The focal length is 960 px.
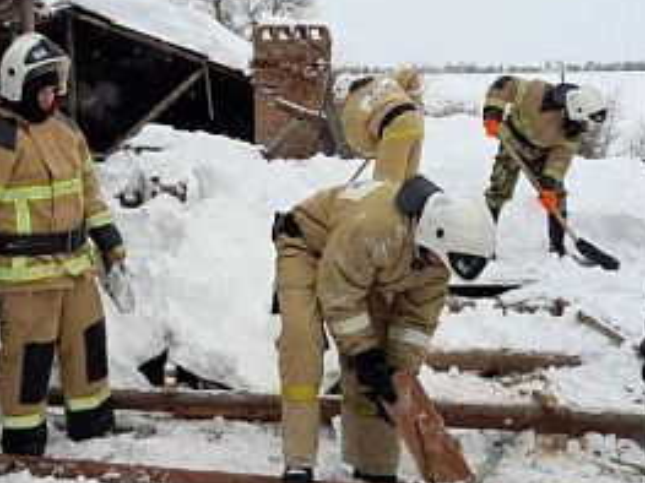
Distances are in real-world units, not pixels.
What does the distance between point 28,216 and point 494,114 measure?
5.62 meters

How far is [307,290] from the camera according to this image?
3.85m

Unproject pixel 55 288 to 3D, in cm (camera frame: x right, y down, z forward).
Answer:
(-119, 21, 421)

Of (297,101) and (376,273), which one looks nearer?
(376,273)

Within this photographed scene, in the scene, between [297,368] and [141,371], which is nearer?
[297,368]

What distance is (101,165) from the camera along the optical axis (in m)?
11.6

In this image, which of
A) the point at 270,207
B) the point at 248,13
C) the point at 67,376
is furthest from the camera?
the point at 248,13

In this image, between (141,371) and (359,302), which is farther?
(141,371)

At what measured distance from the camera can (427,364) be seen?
5.70 meters

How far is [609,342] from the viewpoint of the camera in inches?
249

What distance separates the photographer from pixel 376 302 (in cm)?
405

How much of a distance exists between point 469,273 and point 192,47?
1183cm

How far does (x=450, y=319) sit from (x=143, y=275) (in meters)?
2.13

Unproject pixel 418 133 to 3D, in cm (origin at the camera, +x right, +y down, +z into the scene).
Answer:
(57, -65, 575)

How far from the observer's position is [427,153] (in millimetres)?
13014

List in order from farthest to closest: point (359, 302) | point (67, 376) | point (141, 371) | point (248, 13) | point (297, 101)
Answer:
point (248, 13) → point (297, 101) → point (141, 371) → point (67, 376) → point (359, 302)

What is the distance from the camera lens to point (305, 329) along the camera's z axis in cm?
379

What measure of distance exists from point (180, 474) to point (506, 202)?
6344 millimetres

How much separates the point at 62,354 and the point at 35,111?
44.0 inches

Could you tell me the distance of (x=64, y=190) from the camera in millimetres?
4261

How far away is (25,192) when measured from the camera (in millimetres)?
4135

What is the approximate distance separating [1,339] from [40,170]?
770 millimetres

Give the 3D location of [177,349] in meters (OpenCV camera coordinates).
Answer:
(-0.84, 0.62, 5.48)
